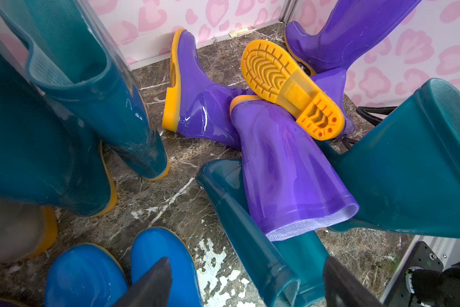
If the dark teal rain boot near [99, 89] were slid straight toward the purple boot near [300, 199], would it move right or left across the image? right
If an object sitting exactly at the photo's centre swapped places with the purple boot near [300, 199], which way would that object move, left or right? right
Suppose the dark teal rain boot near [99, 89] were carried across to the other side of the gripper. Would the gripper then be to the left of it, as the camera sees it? yes
